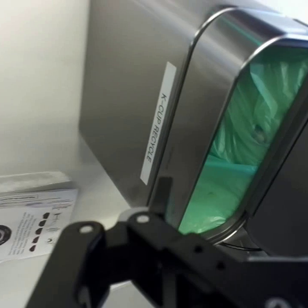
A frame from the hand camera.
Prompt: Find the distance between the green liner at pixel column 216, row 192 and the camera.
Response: About 36.4 centimeters

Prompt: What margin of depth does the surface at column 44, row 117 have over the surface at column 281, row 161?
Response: About 9.0 centimeters

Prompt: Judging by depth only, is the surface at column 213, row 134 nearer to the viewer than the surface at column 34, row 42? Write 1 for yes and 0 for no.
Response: 1

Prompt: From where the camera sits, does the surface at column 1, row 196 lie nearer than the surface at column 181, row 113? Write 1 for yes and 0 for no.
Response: 0

